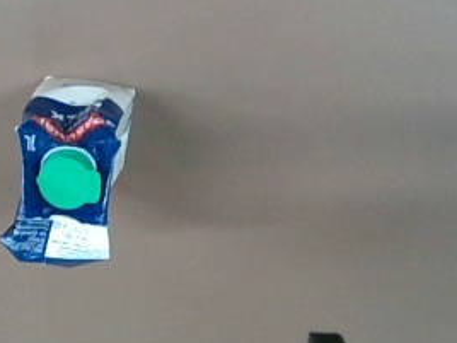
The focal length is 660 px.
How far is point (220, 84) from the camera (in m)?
0.542
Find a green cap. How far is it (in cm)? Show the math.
Position in the image: (69, 181)
Edge pixels: (69, 147), (69, 209)
Span in the image = 209 - 147 = 62 px
Actual span ≈ 3.4 cm
Distance = focal length · actual span / span in the image = 660 · 3.4 / 62 = 36.2 cm
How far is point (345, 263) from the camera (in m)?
0.570
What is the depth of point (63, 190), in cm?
35.8
